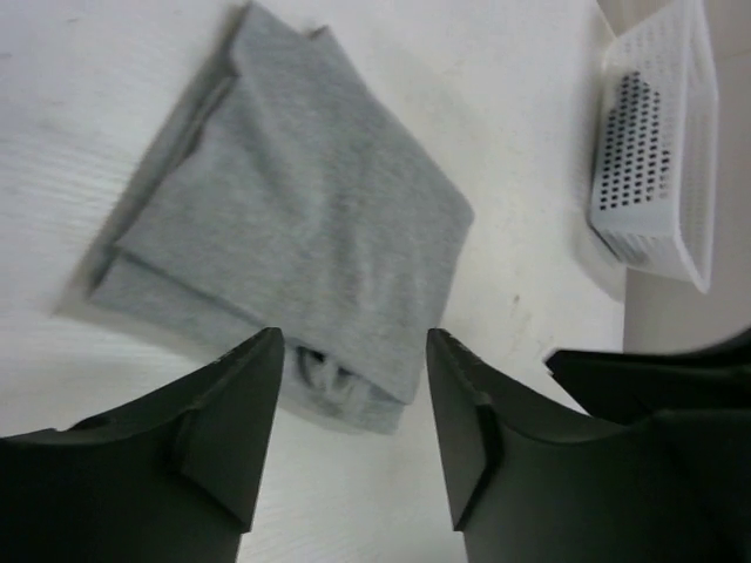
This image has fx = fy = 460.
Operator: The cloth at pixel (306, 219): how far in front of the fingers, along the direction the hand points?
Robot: around 0.093 meters
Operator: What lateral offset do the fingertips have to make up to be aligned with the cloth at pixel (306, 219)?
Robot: 0.026 meters to the left
